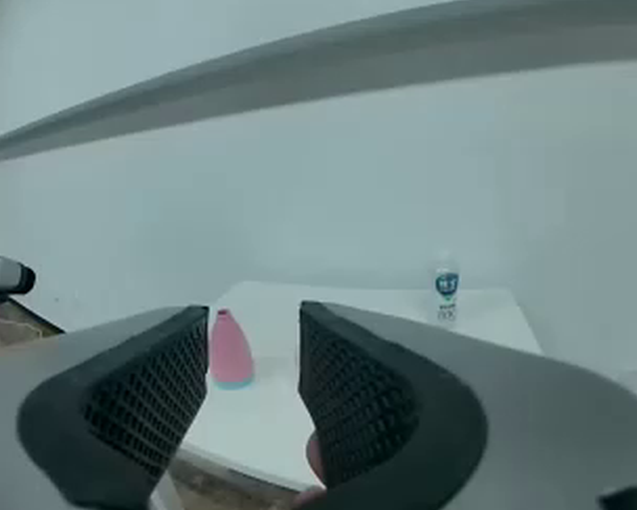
Prompt: What depth would a depth sensor at the camera report for the container seen at (229, 351)?
a. 59.7 centimetres b. 28.2 centimetres
Response: a.

Prompt: distance from camera to the spot at (198, 204)?
a. 309.7 centimetres b. 116.2 centimetres c. 189.7 centimetres
Response: b.

Prompt: Check whether the spot at (501, 334) lies at a greater depth than the spot at (288, 162).
a. Yes b. No
Response: b.

Prompt: Next: the spot at (164, 70) or the spot at (7, 332), which is closer to the camera?
a. the spot at (7, 332) b. the spot at (164, 70)
Response: b.

Prompt: Can you tell how far the spot at (55, 242) is from the camera?
a. 712.7 centimetres b. 344.9 centimetres c. 166.9 centimetres
Response: c.

Prompt: How far is the spot at (290, 147) located from the container seen at (229, 351)?
a. 44.0 centimetres b. 64.5 centimetres
Response: b.

